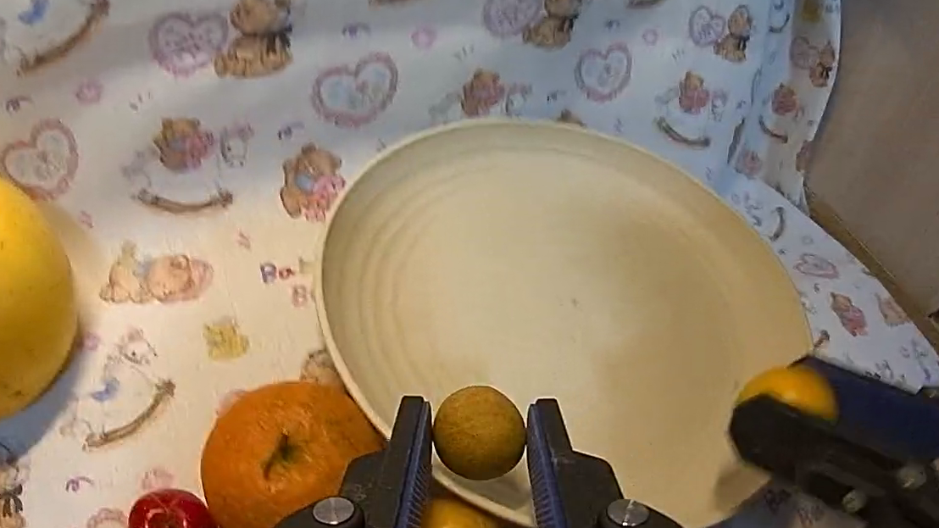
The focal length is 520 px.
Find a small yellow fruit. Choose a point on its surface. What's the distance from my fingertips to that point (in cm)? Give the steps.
Where the fingertips would meet: at (471, 414), depth ~ 13.1 cm
Small yellow fruit: at (477, 425), depth ~ 12.1 cm
Ahead = object depth - fingertip depth = 12.1 - 13.1 = -1.0 cm
Right of the fingertips ~ 0.1 cm
Down from the fingertips ~ 0.0 cm
Total distance = sqrt(ahead**2 + right**2 + down**2) = sqrt((-1.0)**2 + 0.1**2 + 0.0**2) = 1.0 cm
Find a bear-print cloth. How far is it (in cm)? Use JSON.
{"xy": [190, 116], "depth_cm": 16.6}
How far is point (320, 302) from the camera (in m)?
0.153
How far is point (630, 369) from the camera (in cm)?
18.6
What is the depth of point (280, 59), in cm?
17.1
